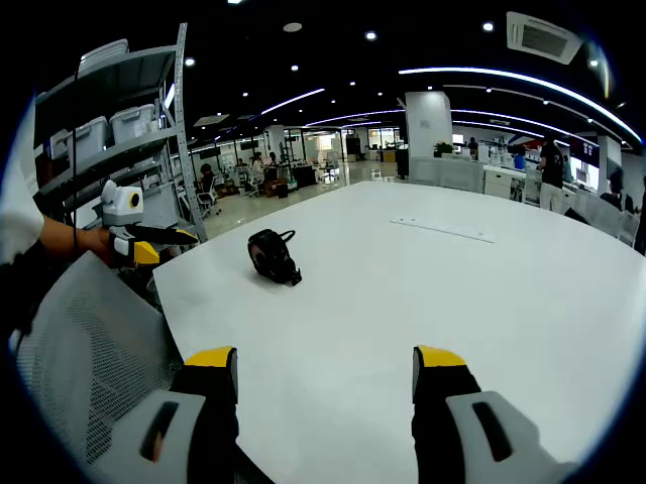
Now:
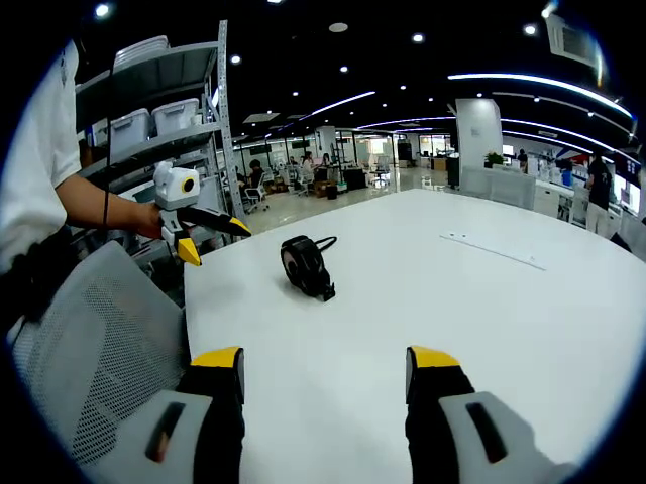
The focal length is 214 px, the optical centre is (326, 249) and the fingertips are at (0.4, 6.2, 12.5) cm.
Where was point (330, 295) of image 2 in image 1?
[297, 280]
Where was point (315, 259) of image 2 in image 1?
[281, 249]
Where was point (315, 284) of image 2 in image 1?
[282, 272]
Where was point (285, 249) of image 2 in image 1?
[252, 243]
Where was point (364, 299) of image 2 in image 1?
[328, 281]
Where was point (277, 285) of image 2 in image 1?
[245, 277]
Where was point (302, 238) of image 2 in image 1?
[267, 231]
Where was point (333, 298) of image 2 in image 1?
[300, 283]
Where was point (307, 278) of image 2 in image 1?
[275, 267]
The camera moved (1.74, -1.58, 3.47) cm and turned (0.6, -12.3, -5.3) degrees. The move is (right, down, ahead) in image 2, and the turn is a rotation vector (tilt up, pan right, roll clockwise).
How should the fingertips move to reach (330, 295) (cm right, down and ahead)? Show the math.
Same point in image 1: (297, 280)
Lens distortion: small
Corrected for the turn = (297, 280) rotated by (-0.6, 12.3, 5.3) degrees = (340, 281)
Shift in y = 281 − 295 = -14 px
Pixels from centre = 281 − 249 = 32 px
Depth = (focal length × move down − pixels from centre × move ahead) ÷ shift = (214 × (-1.58) − 32 × 3.47) ÷ (-14) = (-338.12 − 111.04) ÷ (-14) = -449.16 ÷ (-14) = 32.1 cm
Right of the camera ≈ 0.6 cm
Down from the camera ≈ 7.1 cm
From the fingertips = (right, down, depth) − fingertips = (0.6, 7.1, 32.1) − (0.4, 6.2, 12.5) = (0.2, 0.9, 19.6) cm
Between the fingers? no
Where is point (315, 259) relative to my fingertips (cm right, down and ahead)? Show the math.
Same point in image 1: (281, 249)
Lens distortion: too large to triangulate
Depth ≈ 32.3 cm
Right of the camera = (x − centre x) × depth ÷ focal length = (315 − 326) × 32.3 ÷ 214 = -1.7 cm
Down from the camera = (y − centre y) × depth ÷ focal length = (259 − 249) × 32.3 ÷ 214 = 1.5 cm
From the fingertips = (right, down, depth) − fingertips = (-1.7, 1.5, 32.3) − (0.4, 6.2, 12.5) = (-2.1, -4.7, 19.8) cm
Between the fingers? no
